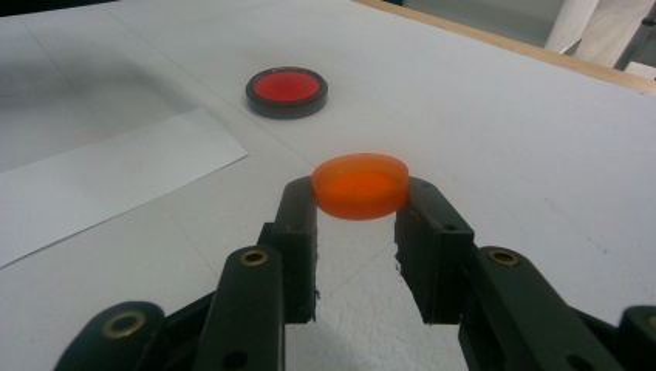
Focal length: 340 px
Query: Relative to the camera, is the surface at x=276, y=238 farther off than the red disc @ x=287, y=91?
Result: Nope
